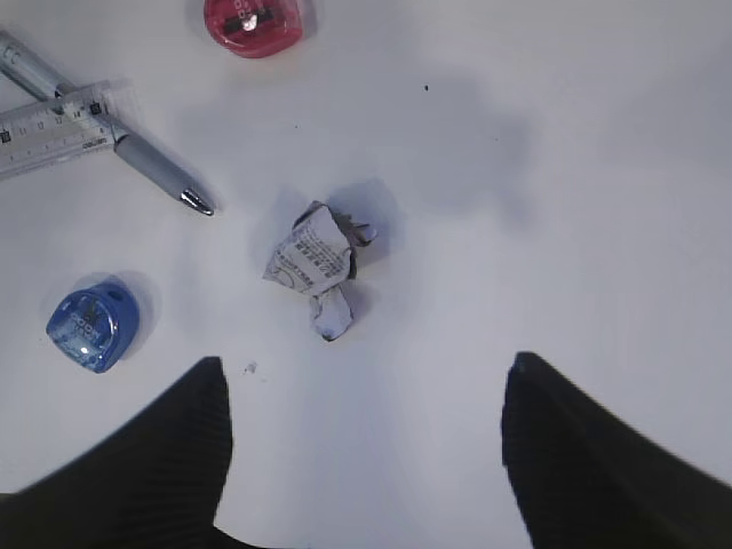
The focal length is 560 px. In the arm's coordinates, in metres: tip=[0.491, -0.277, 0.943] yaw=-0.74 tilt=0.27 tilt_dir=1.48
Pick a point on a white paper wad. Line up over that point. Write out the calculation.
White paper wad: pixel (315, 269)
Where the gripper would land: (409, 239)
Gap right in the image ≈ -0.042 m
Gap up in the image ≈ -0.012 m
Image right, in the arm's axes = (cos(yaw), sin(yaw)) = (cos(-0.74), sin(-0.74)) = (0.738, -0.674)
Image up, in the arm's axes = (-sin(yaw), cos(yaw)) = (0.674, 0.738)
Move = gap right * image right + gap up * image up = -0.042 * (0.738, -0.674) + (-0.012) * (0.674, 0.738) = (-0.039, 0.019) m
New position = tip + move = (0.491, -0.277) + (-0.039, 0.019) = (0.452, -0.258) m
Distance to move = sqrt((-0.039)^2 + 0.019^2) = 0.043 m
Lined up to begin with (within 0.02 m)? 0.043 >= 0.02, so no
